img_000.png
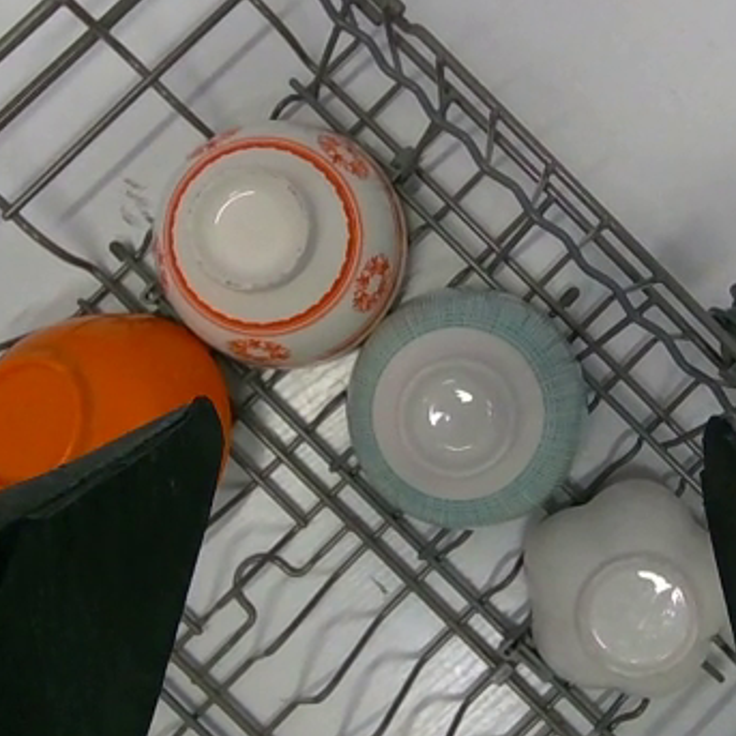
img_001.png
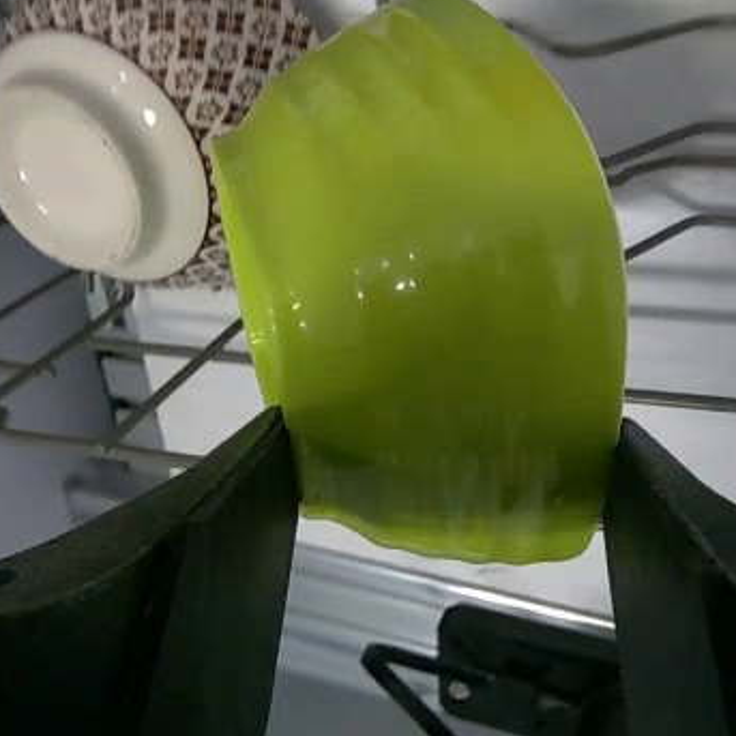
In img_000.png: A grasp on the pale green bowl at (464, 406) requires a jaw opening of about 10.5 cm.
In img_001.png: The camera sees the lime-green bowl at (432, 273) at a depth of 12.1 cm.
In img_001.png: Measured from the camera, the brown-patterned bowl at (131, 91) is 21.9 cm away.
